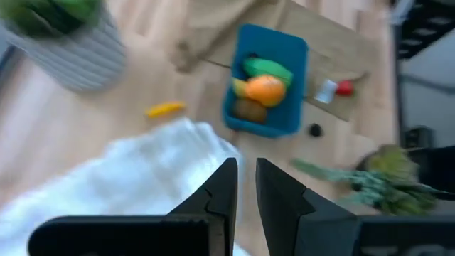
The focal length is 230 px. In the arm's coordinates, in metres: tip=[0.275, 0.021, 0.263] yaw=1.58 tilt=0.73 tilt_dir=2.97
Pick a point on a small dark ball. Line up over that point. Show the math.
Small dark ball: pixel (316, 131)
Where the gripper would land: (209, 204)
Offset right in the picture: about 0.193 m
Offset up in the picture: about 0.127 m
Picture right, in the arm's axes = (cos(yaw), sin(yaw)) = (cos(1.58), sin(1.58)) = (-0.009, 1.000)
Picture up, in the arm's axes = (-sin(yaw), cos(yaw)) = (-1.000, -0.009)
Move = offset right * picture right + offset up * picture up = 0.193 * (-0.009, 1.000) + 0.127 * (-1.000, -0.009) = (-0.129, 0.192) m
New position = tip + move = (0.275, 0.021) + (-0.129, 0.192) = (0.146, 0.213) m
Distance to move = sqrt((-0.129)^2 + 0.192^2) = 0.231 m
Lined up already (within 0.02 m)? 0.231 >= 0.02, so no
